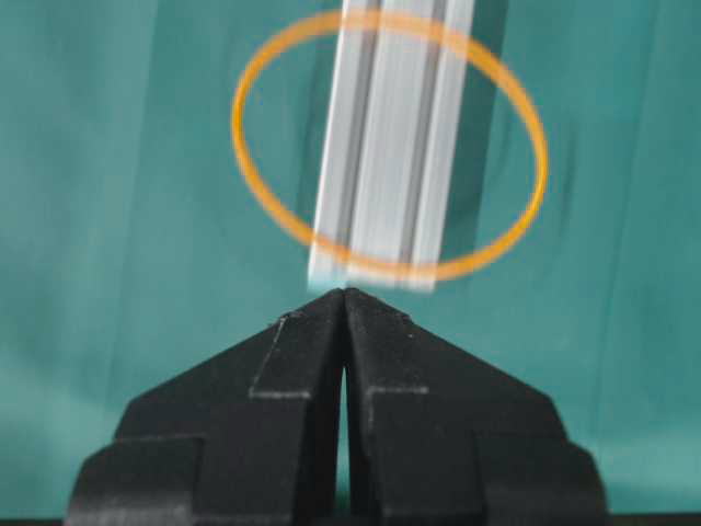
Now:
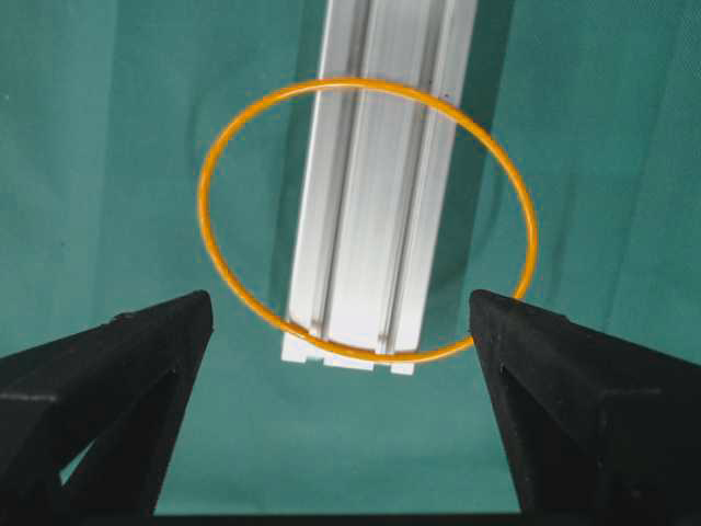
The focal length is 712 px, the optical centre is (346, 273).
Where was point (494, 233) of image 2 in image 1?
[505, 164]
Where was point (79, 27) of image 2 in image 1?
out of view
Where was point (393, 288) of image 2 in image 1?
[413, 207]
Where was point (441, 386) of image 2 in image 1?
[457, 321]
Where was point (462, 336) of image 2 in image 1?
[477, 269]
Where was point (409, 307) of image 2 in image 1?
[428, 225]
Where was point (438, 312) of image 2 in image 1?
[454, 245]
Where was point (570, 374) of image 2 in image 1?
on the gripper
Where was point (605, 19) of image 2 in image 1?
out of view
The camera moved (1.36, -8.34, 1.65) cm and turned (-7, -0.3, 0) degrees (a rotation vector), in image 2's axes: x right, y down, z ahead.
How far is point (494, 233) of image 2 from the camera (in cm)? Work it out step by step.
Same point in image 1: (505, 164)
Lens distortion: small
Corrected for the turn = (505, 164) rotated by (7, 0.3, 0) degrees = (513, 73)
Disparity in y = 73 - 233 = -160 px
Pixels from centre = 73 - 273 = -200 px
Depth = (focal length × move down - pixels from centre × move ahead) / disparity = (712 × (-8.34) - (-200) × 1.65) / (-160) = (-5938.08 - (-330)) / (-160) = -5608.08 / (-160) = 35.1 cm
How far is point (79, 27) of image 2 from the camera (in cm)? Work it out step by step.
Same point in image 1: out of view, so can't triangulate
Depth by eye ≈ 29.3 cm
